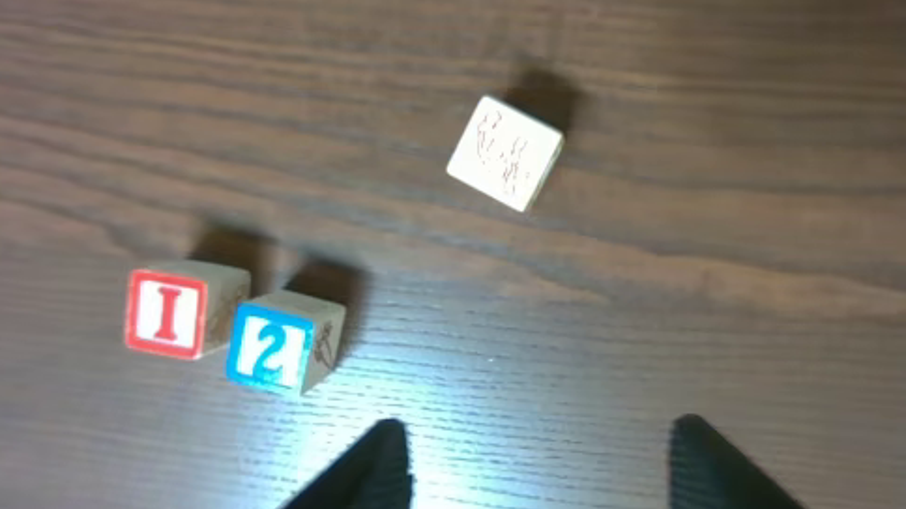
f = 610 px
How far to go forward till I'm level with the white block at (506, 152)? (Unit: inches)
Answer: 5.0
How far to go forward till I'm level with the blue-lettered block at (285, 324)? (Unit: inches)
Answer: 4.4
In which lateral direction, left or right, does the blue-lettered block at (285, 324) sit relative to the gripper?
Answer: left
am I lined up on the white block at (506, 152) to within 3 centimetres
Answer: yes
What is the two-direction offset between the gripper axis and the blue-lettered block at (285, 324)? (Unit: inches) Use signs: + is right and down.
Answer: [-3.5, 1.8]
